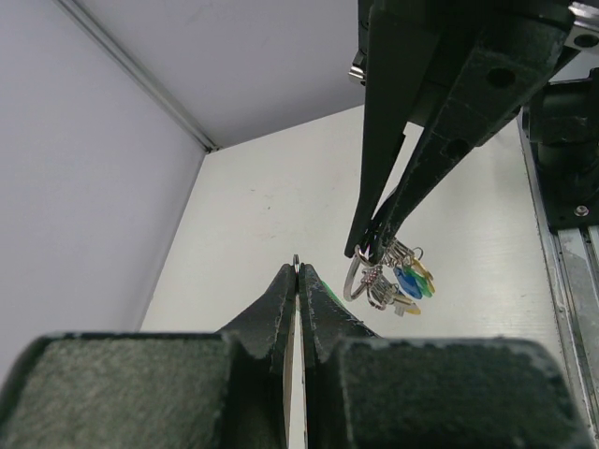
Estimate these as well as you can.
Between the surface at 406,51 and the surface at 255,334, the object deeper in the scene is the surface at 406,51.
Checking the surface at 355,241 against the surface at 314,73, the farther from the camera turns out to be the surface at 314,73.
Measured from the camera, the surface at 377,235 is 6.9 inches away.
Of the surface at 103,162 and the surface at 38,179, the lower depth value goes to the surface at 38,179.
